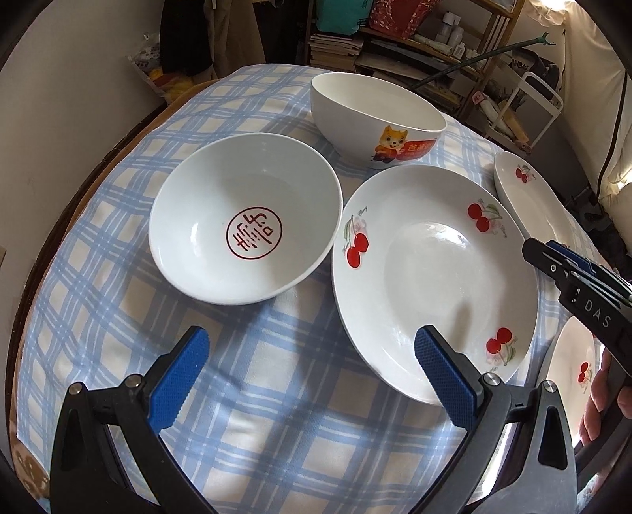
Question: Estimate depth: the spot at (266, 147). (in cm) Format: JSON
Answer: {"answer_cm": 15.1}

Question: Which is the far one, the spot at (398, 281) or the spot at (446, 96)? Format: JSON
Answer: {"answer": "spot at (446, 96)"}

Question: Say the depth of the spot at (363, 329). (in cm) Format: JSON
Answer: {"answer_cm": 13.9}

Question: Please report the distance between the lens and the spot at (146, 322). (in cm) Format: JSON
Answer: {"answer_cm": 14.0}

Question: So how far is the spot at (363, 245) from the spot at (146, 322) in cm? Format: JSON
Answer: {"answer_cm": 16.7}

